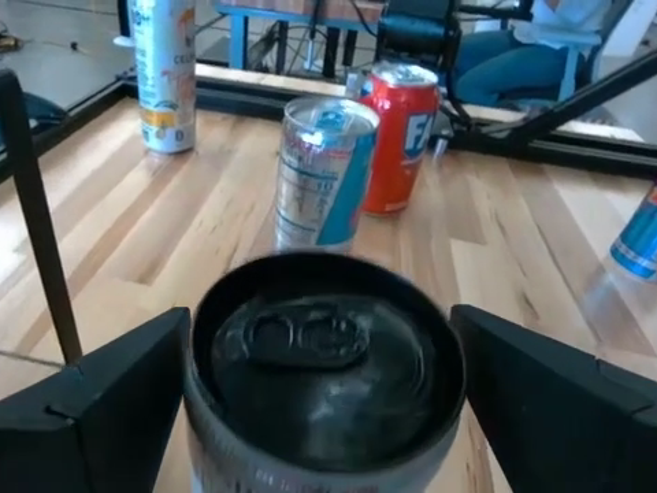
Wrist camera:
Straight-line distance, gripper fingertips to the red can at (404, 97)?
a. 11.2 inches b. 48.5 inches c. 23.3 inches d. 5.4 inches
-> a. 11.2 inches
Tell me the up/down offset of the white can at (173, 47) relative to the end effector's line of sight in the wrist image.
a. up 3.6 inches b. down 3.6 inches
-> a. up 3.6 inches
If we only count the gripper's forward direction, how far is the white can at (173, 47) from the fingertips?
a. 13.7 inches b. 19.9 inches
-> a. 13.7 inches
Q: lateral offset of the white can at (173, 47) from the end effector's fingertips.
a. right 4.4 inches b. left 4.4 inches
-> b. left 4.4 inches
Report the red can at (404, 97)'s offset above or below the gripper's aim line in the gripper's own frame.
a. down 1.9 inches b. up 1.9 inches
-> b. up 1.9 inches
